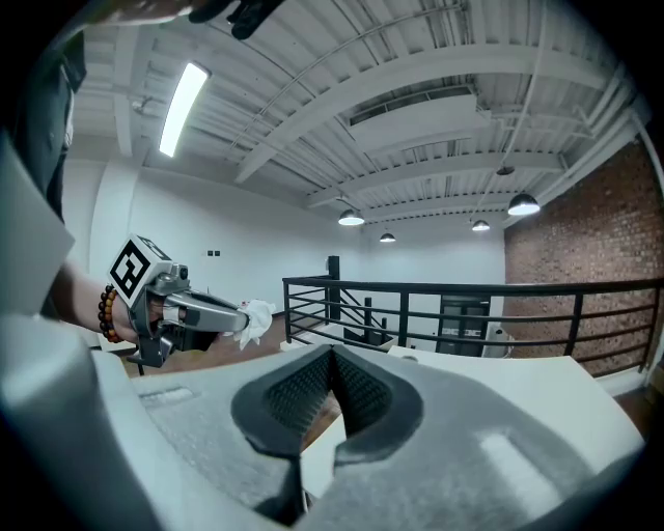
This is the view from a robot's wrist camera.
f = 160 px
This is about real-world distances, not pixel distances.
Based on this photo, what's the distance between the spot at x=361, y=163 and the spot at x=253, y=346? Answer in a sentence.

The distance of the spot at x=361, y=163 from the spot at x=253, y=346 is about 3.643 meters.

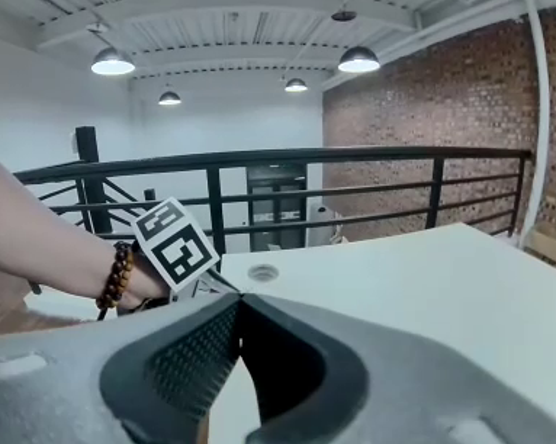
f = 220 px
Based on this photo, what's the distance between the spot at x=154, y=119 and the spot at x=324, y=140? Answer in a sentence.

The distance of the spot at x=154, y=119 from the spot at x=324, y=140 is about 4.818 meters.

